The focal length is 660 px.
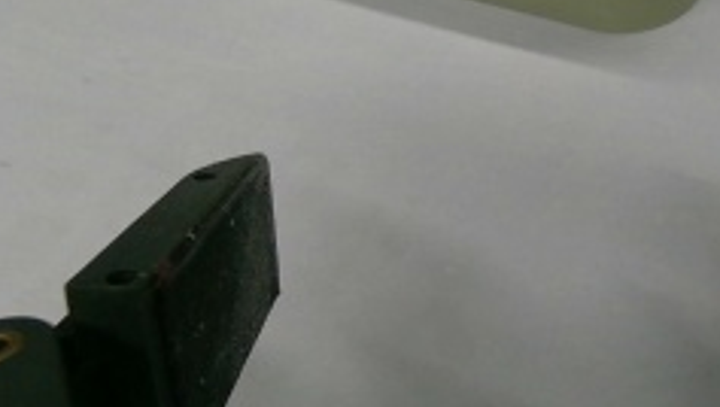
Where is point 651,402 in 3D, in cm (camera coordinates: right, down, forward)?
(4.9, 3.3, 10.6)

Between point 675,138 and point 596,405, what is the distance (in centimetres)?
5.7

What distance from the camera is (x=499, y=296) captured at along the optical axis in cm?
12.2

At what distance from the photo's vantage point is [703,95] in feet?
0.43

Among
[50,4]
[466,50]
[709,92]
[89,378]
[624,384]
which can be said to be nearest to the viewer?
[89,378]

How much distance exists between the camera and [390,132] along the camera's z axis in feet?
0.48

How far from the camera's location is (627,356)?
0.11m

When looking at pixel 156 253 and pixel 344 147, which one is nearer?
pixel 156 253

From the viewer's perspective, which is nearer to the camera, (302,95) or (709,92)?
(709,92)

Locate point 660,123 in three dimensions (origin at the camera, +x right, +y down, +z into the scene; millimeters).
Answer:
(63, -17, 130)

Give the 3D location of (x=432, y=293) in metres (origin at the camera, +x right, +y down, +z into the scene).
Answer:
(0.014, 0.017, 0.125)

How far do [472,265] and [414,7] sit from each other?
7.1 centimetres

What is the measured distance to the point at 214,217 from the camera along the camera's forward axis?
84 millimetres

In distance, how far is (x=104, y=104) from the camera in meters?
0.17

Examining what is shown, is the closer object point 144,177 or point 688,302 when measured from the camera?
point 688,302

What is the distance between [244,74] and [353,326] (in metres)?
0.07

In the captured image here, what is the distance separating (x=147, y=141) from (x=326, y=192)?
0.05m

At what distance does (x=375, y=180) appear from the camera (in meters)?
0.14

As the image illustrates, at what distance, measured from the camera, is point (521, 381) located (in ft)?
0.37

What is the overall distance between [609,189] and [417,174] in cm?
3.9

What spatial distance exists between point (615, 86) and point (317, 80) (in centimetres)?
6.9

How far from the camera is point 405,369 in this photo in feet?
0.39

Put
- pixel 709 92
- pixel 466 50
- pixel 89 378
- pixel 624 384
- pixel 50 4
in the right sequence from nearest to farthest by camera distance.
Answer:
pixel 89 378 → pixel 624 384 → pixel 709 92 → pixel 466 50 → pixel 50 4
